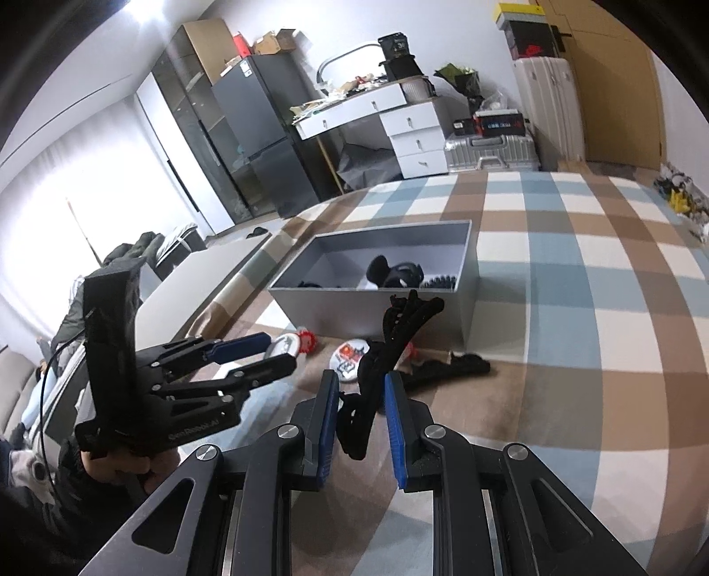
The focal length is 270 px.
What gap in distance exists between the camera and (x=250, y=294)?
1.335ft

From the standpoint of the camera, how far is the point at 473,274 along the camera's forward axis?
220mm

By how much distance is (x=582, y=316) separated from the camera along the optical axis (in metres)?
0.176

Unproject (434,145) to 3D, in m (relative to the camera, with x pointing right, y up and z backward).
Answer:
(0.421, 0.958, -1.365)

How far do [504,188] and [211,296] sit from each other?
19.74 inches

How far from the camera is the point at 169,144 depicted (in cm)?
202.0

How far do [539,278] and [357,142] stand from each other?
217.0cm

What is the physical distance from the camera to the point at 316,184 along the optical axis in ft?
6.294

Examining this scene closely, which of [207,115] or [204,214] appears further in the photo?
[204,214]

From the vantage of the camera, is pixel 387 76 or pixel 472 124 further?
pixel 387 76

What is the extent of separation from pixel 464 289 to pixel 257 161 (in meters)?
2.242

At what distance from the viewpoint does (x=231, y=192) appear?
2.363 metres

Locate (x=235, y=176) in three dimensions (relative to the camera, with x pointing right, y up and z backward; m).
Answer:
(-1.212, 1.255, -2.195)

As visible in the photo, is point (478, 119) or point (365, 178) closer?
point (478, 119)

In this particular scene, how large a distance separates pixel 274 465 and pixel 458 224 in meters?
0.231

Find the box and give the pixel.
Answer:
[377,310]

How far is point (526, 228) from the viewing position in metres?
0.286

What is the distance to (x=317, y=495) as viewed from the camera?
0.516ft
